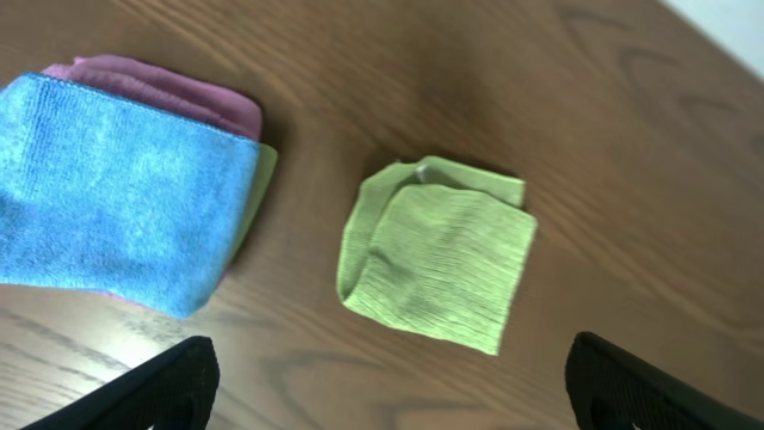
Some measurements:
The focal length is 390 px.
The sideways and vertical offset from the gripper's axis to the purple cloth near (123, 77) is 184 millimeters left and 41 millimeters up.
In the pointing direction, the distance still to close between the jaws and the purple cloth is 215 millimeters.
